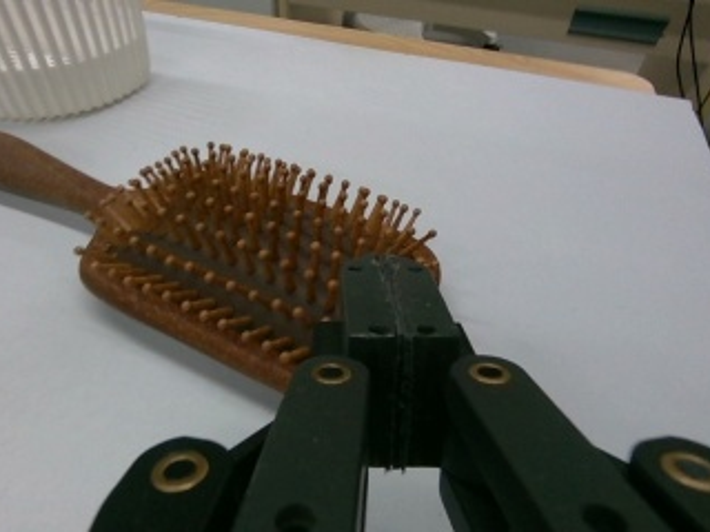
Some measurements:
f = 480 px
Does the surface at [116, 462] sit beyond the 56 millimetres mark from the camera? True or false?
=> true
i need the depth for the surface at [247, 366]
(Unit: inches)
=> 5.6
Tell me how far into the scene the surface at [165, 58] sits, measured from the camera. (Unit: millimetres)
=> 343
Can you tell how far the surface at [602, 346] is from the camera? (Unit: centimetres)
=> 17.7
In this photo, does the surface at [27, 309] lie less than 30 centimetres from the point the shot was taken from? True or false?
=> true
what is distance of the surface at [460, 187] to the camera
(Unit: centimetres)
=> 24.4
